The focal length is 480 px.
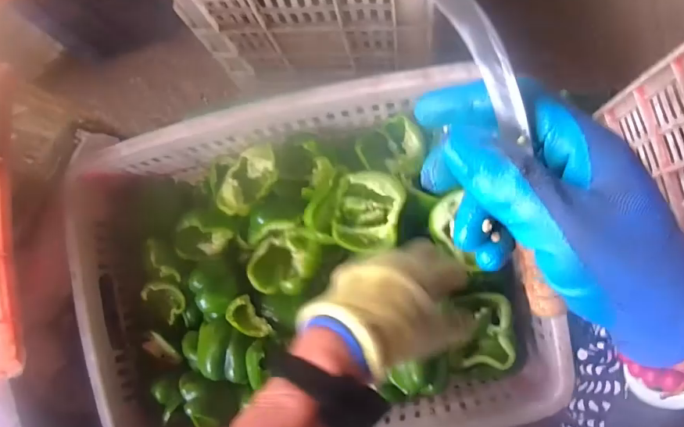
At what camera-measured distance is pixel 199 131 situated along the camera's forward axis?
1.583 ft

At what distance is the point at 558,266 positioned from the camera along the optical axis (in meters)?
0.159

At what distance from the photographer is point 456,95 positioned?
0.208m

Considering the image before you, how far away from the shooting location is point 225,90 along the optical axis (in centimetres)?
77.8

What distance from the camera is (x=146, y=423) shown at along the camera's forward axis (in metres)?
0.496

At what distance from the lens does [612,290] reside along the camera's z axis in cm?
15.2

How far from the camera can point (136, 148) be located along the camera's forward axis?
49.1 cm

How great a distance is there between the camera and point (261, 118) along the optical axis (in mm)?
473

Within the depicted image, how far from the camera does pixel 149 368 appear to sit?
0.522 m

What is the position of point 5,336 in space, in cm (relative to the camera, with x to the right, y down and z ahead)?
(-34.8, 11.9, 39.1)
